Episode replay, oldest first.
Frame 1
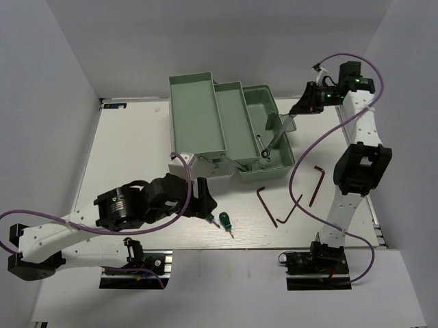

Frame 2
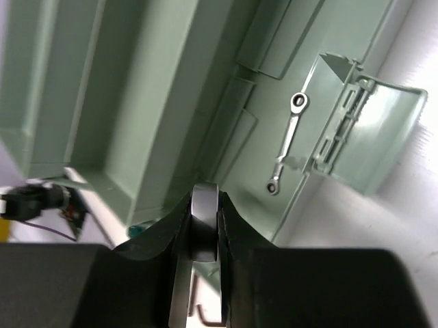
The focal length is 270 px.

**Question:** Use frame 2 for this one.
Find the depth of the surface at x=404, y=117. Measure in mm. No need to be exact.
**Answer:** The surface at x=404, y=117 lies at roughly 200 millimetres from the camera.

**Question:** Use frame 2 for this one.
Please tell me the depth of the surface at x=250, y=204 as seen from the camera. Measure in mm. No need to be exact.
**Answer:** The distance from the camera to the surface at x=250, y=204 is 393 millimetres.

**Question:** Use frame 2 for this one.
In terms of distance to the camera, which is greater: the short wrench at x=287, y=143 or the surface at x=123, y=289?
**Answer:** Between the short wrench at x=287, y=143 and the surface at x=123, y=289, the object deeper in the scene is the short wrench at x=287, y=143.

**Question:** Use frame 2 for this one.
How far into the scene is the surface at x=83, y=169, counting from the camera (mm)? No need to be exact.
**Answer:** The camera depth at the surface at x=83, y=169 is 370 millimetres.

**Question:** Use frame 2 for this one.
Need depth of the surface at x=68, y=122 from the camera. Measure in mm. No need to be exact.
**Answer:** From where the picture was taken, the surface at x=68, y=122 is about 322 millimetres away.

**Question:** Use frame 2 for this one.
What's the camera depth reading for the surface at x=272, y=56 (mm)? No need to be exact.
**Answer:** Measured from the camera, the surface at x=272, y=56 is 362 millimetres away.

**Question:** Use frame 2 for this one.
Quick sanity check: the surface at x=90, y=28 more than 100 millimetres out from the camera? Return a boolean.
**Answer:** true

